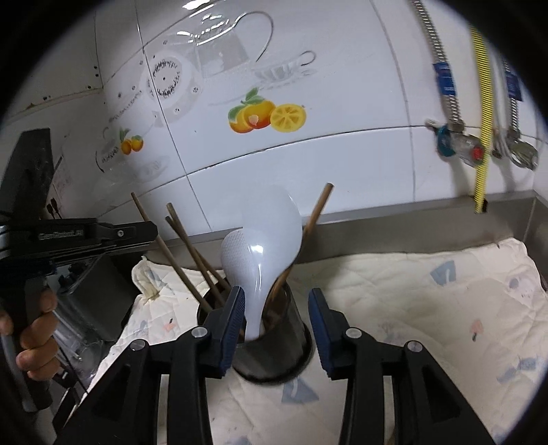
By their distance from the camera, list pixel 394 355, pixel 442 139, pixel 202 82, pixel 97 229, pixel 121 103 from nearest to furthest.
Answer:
pixel 394 355 < pixel 97 229 < pixel 442 139 < pixel 202 82 < pixel 121 103

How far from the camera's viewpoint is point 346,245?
0.285 m

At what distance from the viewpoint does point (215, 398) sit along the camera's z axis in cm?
20.4

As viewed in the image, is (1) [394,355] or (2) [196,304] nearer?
(1) [394,355]

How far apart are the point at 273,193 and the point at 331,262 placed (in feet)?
0.517

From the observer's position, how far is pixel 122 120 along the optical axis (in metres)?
0.255

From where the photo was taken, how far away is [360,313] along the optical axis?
0.260 meters

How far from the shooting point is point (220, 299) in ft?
0.741

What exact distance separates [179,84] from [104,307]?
44.3 centimetres

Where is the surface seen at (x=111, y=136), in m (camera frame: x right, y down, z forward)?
(-0.310, -0.189, 0.274)

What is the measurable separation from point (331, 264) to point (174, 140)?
0.303 meters

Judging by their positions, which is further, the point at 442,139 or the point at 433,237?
the point at 433,237

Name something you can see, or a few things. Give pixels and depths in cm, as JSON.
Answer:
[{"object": "white plastic ladle", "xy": [267, 239], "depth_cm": 19.7}, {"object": "dark utensil cup", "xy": [274, 342], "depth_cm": 17.2}, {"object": "dimpled rice paddle", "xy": [233, 253], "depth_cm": 23.2}]

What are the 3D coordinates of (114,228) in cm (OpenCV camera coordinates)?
(-12.7, -0.6, 13.0)

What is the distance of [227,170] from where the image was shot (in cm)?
28.5

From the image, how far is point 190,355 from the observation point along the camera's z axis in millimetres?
61

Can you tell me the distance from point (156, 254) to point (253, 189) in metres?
0.258

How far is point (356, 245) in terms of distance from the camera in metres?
0.282
